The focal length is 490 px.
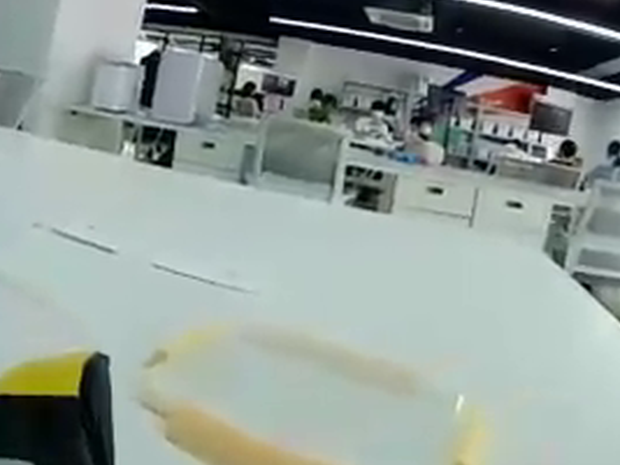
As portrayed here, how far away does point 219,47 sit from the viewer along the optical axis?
508.1 centimetres

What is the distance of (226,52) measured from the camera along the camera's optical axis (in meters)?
5.055

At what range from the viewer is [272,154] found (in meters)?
2.436

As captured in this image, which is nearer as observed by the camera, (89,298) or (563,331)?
(89,298)

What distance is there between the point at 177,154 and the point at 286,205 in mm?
1744

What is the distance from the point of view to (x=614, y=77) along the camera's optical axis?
4487 millimetres

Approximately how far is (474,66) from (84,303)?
4979 millimetres

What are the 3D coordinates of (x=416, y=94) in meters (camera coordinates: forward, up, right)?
(4.795, 1.412, 1.088)

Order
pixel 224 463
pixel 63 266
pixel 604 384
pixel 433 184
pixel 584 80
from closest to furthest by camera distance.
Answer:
pixel 224 463, pixel 604 384, pixel 63 266, pixel 433 184, pixel 584 80

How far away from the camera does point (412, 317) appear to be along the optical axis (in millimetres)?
512

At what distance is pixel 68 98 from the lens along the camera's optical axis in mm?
2941

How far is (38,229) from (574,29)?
5389mm

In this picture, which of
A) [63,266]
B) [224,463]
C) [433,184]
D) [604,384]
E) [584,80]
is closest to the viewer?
[224,463]

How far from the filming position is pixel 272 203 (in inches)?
39.29

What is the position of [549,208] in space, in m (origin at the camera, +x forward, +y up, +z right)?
(2.284, 0.098, 1.209)

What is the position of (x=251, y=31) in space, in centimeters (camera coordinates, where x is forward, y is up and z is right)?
(497.1, 214.0, -67.5)

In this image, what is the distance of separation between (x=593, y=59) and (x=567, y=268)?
3439 mm

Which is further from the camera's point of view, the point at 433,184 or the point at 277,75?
the point at 277,75

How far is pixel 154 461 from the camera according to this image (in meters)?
0.238

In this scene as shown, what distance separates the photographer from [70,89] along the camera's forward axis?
9.672 ft

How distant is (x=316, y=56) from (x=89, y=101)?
259.6 cm

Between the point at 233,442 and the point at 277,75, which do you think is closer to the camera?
the point at 233,442

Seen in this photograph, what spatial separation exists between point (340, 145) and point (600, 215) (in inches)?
54.69
